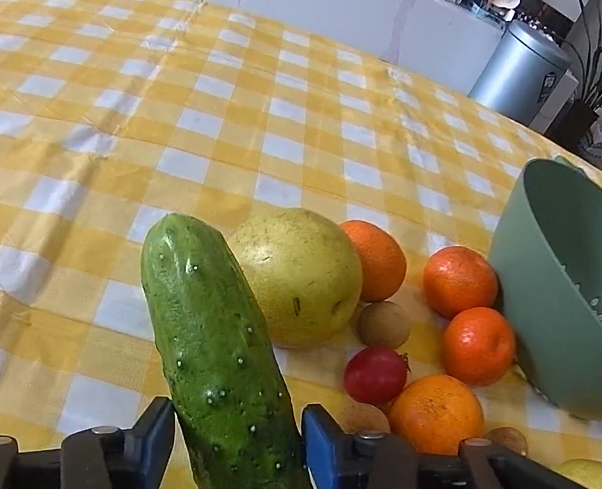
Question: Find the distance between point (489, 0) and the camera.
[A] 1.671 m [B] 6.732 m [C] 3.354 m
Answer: [A]

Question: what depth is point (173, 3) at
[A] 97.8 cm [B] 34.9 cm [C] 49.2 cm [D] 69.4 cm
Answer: [C]

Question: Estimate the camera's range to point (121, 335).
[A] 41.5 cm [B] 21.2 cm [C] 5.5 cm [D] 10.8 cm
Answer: [B]

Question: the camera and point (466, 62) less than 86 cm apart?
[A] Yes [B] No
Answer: [B]

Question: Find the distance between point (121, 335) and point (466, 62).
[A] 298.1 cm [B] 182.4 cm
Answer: [B]

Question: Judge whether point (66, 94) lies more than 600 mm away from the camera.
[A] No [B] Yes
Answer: [A]

